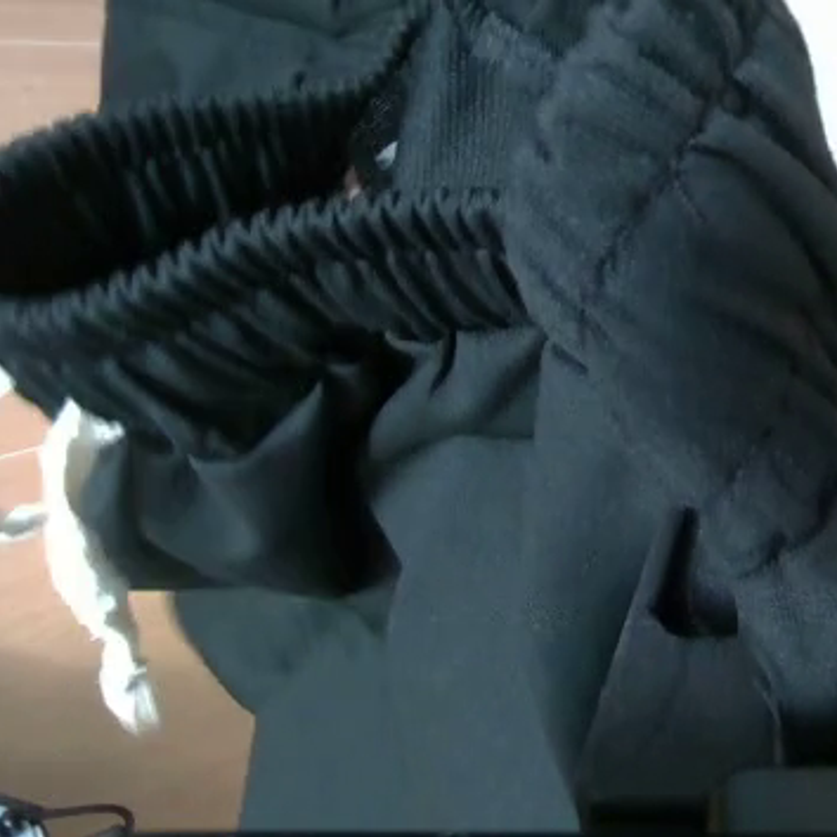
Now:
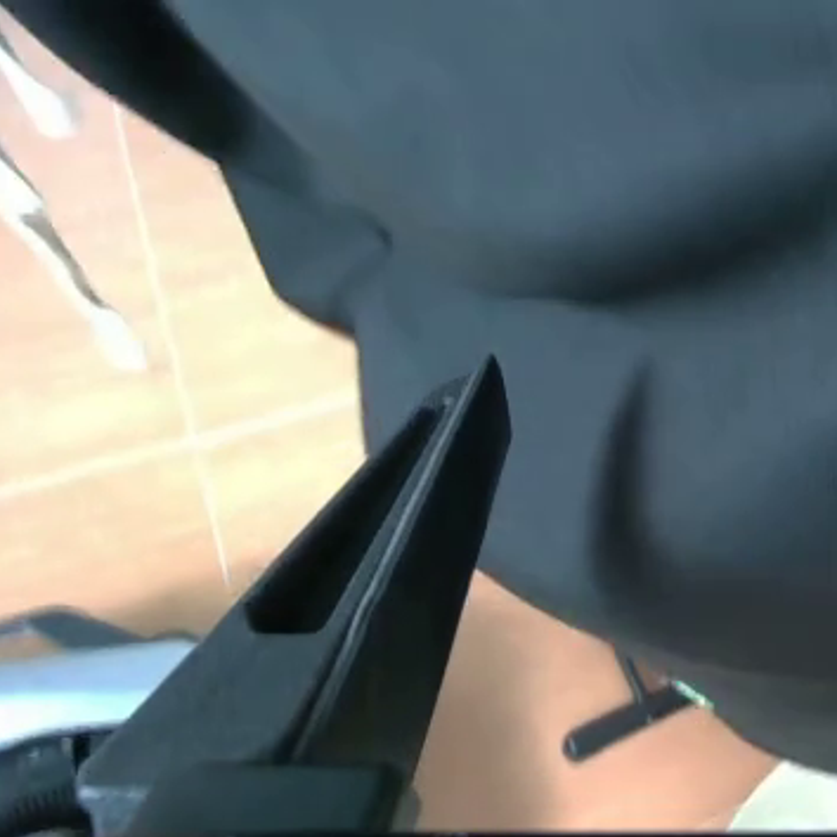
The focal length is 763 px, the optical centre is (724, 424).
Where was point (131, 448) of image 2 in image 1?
out of view
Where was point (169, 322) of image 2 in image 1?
out of view
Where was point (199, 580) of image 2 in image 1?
out of view
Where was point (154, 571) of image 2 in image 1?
out of view
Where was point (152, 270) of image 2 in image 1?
out of view
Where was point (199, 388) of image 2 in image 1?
out of view
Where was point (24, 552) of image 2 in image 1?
out of view
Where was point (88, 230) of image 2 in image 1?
out of view
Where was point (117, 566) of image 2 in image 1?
out of view
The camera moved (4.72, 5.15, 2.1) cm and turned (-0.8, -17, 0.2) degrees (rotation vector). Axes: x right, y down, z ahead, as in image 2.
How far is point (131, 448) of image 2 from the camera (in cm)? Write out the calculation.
In image 1: out of view, so can't triangulate
Estimated depth ~ 110.0 cm
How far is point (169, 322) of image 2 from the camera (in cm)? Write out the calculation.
In image 1: out of view, so can't triangulate
Estimated depth ~ 122.0 cm
